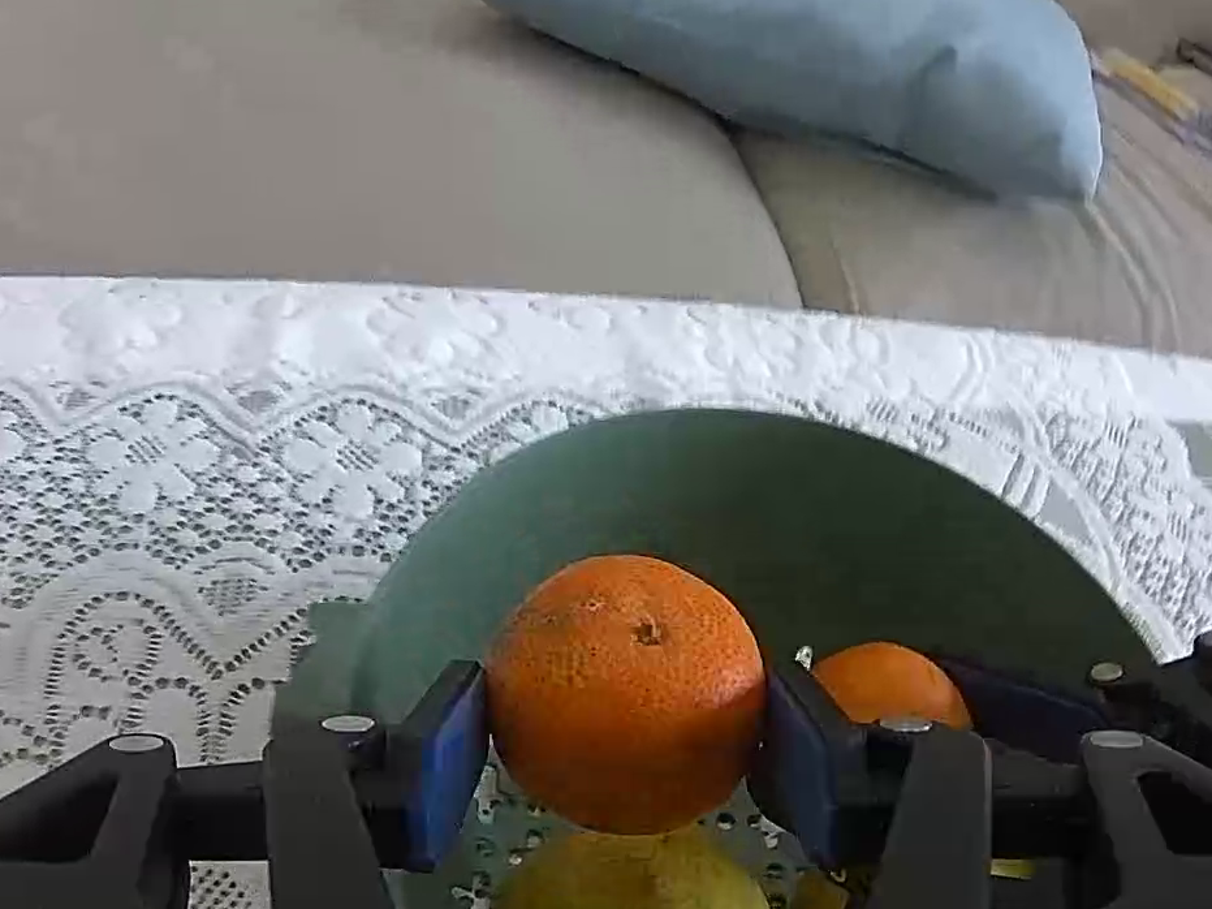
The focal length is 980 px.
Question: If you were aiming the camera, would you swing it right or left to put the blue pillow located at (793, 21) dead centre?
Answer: right

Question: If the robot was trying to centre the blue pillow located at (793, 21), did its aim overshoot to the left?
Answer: yes

